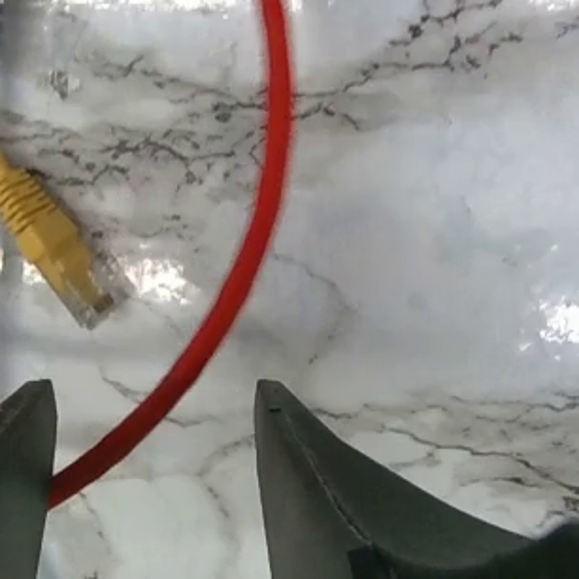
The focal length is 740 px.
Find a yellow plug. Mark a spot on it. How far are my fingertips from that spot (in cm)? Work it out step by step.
Where the fingertips would meet: pixel (152, 400), depth ≈ 14.9 cm
Yellow plug: pixel (49, 240), depth ≈ 18.1 cm
Ahead = object depth - fingertip depth = 18.1 - 14.9 = 3.2 cm
Right of the fingertips ≈ -2.6 cm
Down from the fingertips ≈ -3.5 cm
Total distance = sqrt(ahead^2 + right^2 + down^2) = sqrt(3.2^2 + (-2.6)^2 + (-3.5)^2) = 5.4 cm
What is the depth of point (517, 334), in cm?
16.4
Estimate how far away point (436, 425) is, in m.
0.177
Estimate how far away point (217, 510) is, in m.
0.205
